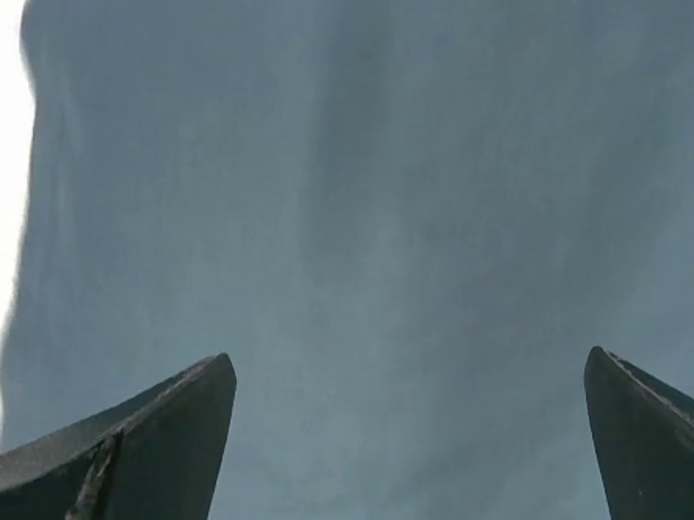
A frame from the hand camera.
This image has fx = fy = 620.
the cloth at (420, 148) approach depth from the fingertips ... 15 cm.
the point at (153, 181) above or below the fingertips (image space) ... Above.
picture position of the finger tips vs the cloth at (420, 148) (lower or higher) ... Lower.
